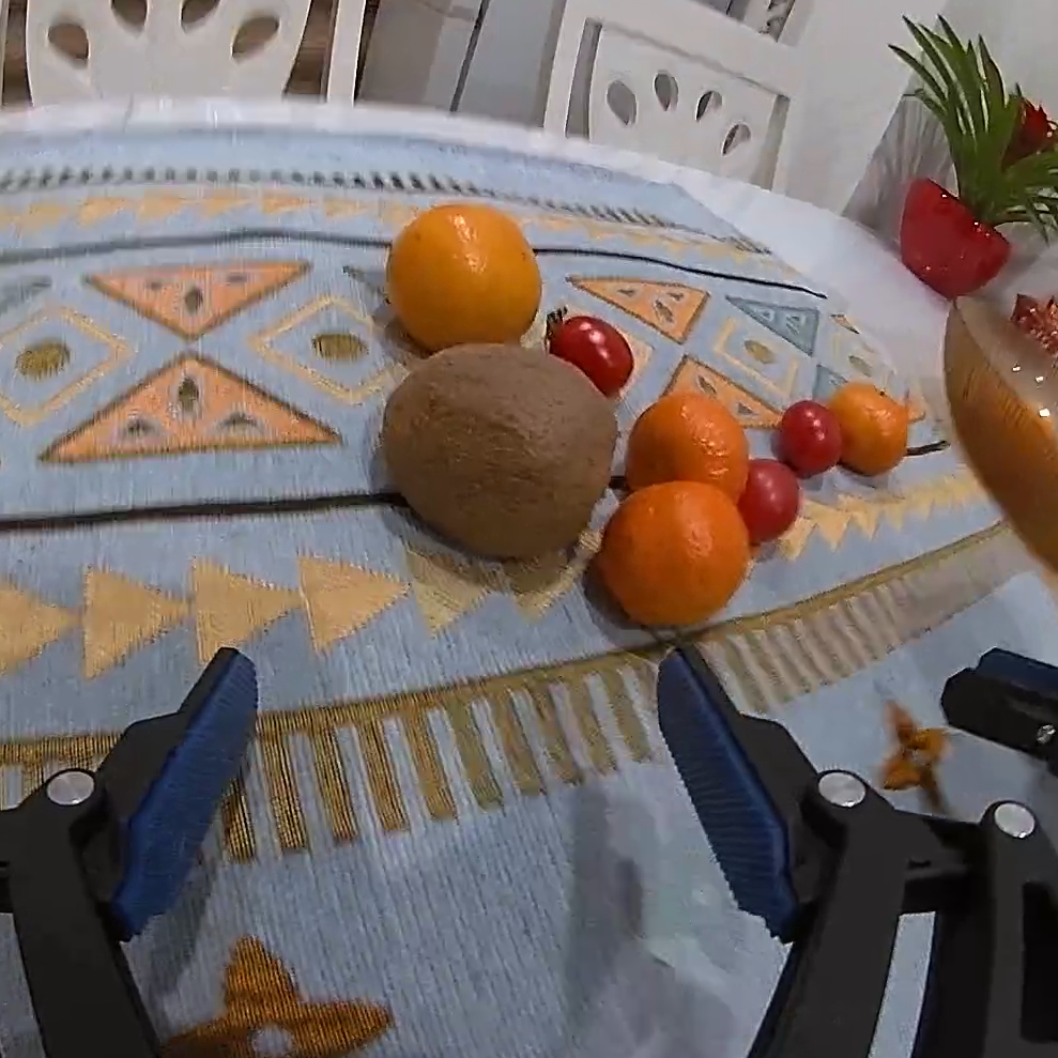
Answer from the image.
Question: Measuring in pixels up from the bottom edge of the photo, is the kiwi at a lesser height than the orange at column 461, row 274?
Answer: yes

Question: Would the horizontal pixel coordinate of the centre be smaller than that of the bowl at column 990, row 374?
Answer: yes

